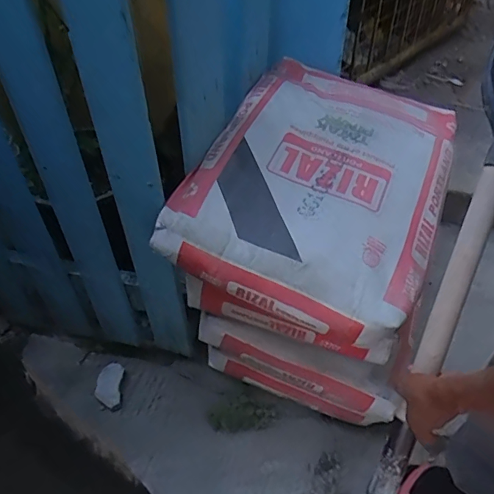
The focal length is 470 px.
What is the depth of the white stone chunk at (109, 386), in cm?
113.9
